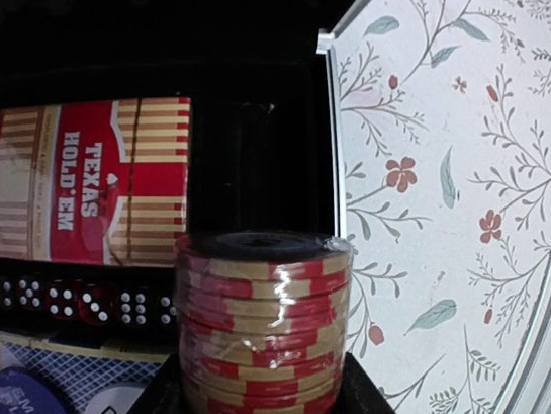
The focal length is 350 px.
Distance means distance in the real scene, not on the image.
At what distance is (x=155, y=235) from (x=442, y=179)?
0.138 m

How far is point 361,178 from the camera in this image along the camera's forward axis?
0.157 meters

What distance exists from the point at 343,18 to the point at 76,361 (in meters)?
0.161

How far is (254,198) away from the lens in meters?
0.143

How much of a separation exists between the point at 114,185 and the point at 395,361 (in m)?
0.150

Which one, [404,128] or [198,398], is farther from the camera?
[404,128]

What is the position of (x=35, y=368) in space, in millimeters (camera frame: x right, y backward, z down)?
(-98, -108, 68)

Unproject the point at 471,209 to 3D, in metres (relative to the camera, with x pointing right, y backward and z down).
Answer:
(0.104, -0.163, 0.002)

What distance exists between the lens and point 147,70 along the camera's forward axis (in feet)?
0.374

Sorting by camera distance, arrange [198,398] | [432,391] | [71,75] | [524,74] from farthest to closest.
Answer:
[524,74] → [432,391] → [71,75] → [198,398]

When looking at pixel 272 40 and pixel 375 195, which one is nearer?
pixel 272 40

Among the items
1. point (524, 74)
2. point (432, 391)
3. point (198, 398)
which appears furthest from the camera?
point (524, 74)

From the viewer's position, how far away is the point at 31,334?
11.1 centimetres

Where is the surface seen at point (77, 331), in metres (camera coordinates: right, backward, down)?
(-0.079, -0.116, 0.051)

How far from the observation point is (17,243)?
0.112 meters

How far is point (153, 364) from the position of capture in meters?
0.115

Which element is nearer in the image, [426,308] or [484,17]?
[426,308]

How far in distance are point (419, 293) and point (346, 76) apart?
0.112 m

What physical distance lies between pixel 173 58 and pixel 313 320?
3.94 inches

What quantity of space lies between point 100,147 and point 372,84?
130 millimetres

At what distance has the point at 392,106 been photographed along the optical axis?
0.162 meters

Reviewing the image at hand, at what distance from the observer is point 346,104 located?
0.523 feet

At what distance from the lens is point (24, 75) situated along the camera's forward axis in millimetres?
105
